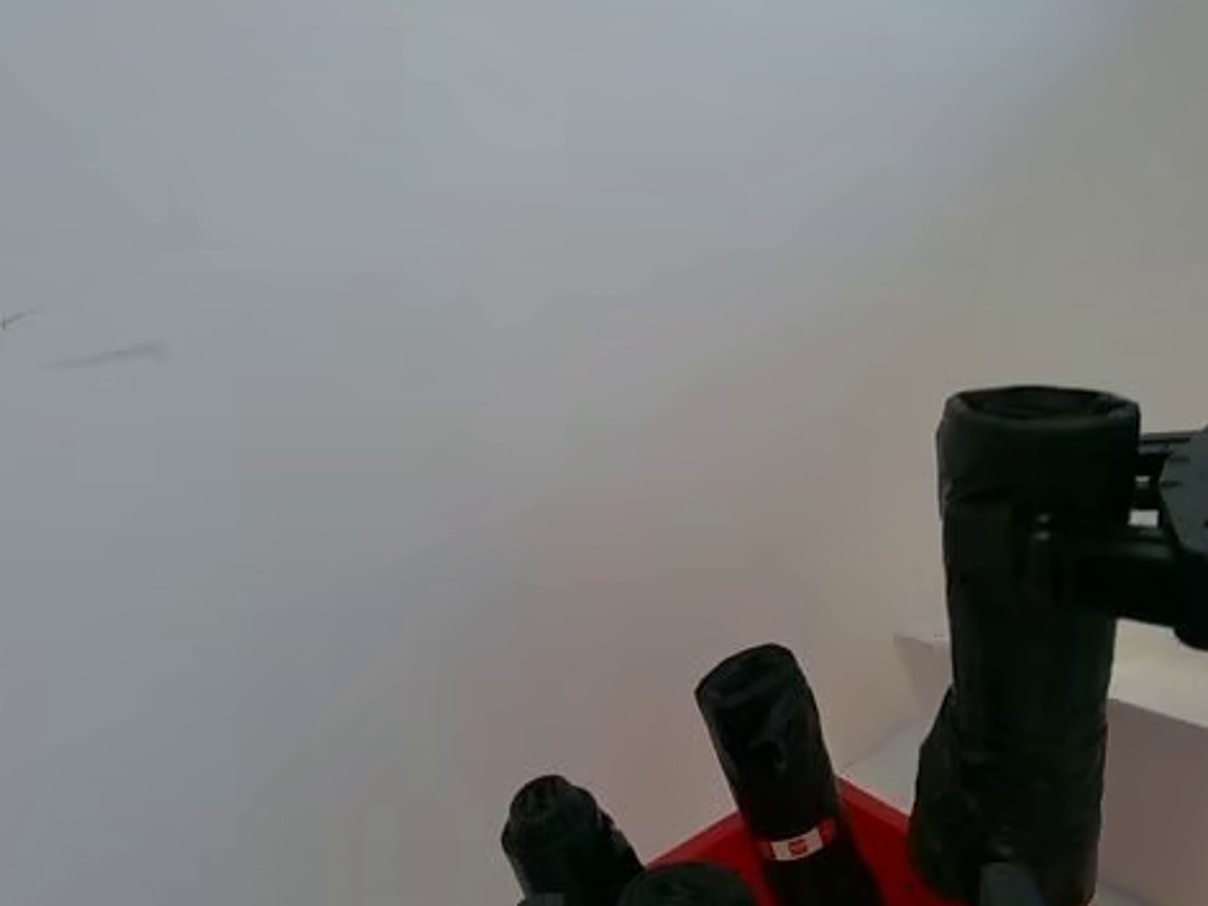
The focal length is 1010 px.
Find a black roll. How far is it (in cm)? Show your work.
Position in the image: (756, 699)
Edge pixels: (753, 837), (841, 803)
Span in the image = √((841 - 753)² + (837 - 803)²) = 94 px
Physical span ≈ 4.0 cm
Depth = focal length × physical span / span in the image = 1010 × 4.0 / 94 = 43.0 cm
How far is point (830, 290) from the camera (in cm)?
57.1
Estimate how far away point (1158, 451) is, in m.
0.265
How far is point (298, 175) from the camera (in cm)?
43.4
